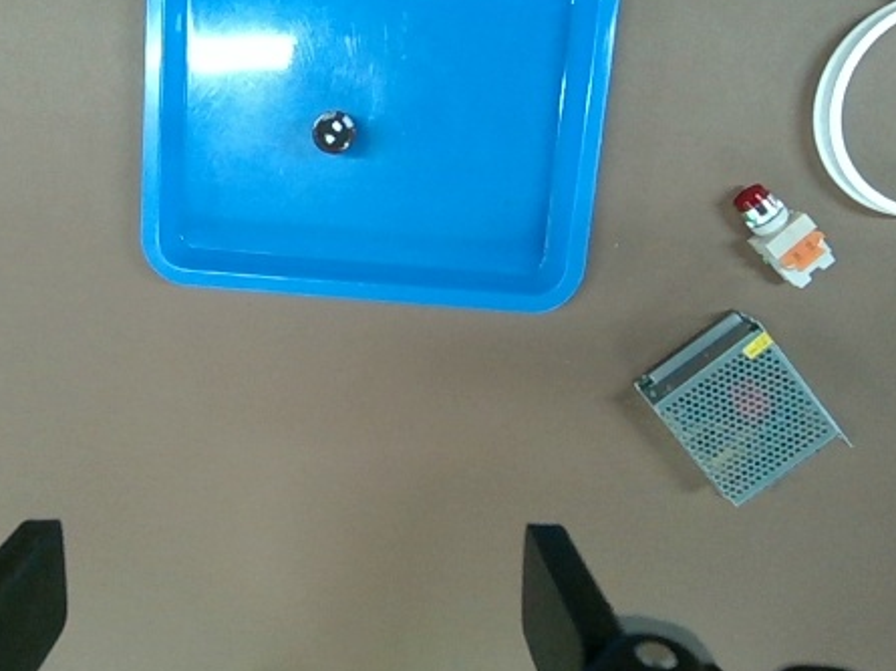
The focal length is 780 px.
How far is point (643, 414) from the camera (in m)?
0.63
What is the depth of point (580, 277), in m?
0.58
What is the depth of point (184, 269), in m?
0.59
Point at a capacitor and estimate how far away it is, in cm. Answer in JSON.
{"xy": [337, 133], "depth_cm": 54.9}
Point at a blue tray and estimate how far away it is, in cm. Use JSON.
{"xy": [478, 204], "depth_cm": 60.1}
